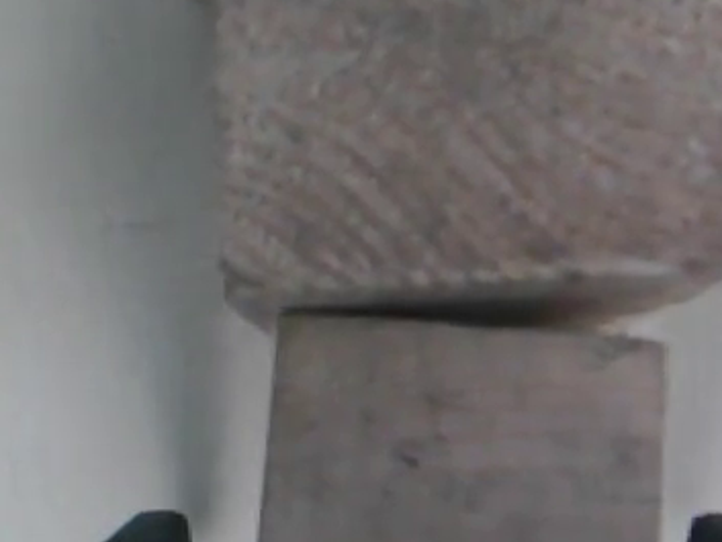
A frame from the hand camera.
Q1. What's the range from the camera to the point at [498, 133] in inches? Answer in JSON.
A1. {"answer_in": 3.5}

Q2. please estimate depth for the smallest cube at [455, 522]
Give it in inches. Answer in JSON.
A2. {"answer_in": 3.7}

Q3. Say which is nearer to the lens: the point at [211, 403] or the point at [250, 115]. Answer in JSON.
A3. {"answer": "point at [250, 115]"}

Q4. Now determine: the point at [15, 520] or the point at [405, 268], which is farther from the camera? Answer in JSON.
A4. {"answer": "point at [15, 520]"}

